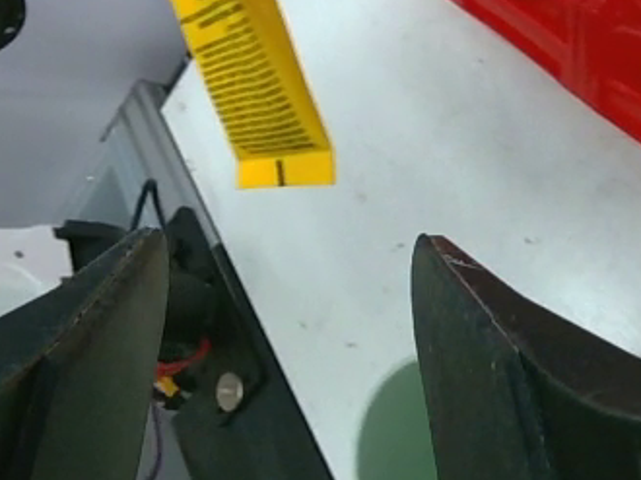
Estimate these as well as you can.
The green cup sits eight inches from the gripper's fingertips.
